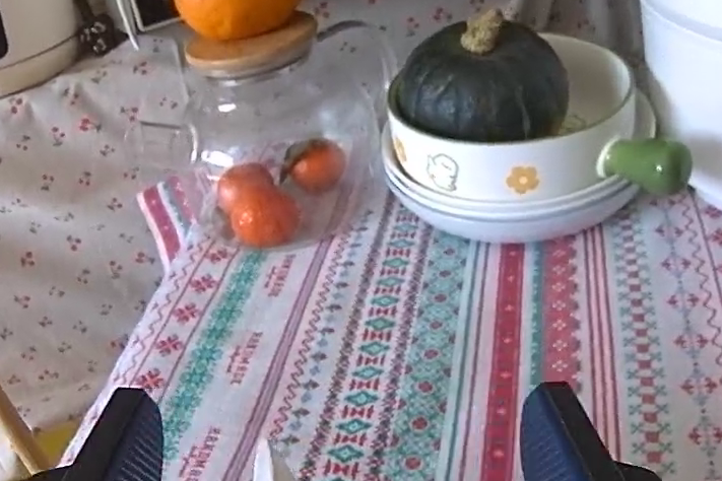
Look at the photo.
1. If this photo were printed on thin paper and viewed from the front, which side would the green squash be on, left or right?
Right.
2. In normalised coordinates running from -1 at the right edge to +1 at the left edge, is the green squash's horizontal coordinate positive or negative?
Negative.
